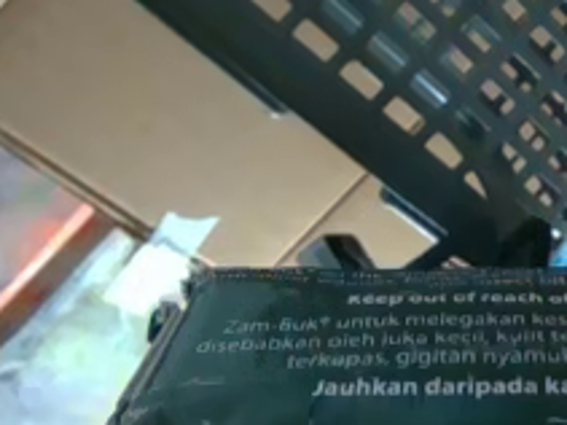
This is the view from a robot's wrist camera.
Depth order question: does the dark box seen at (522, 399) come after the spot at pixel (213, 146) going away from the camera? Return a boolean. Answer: false
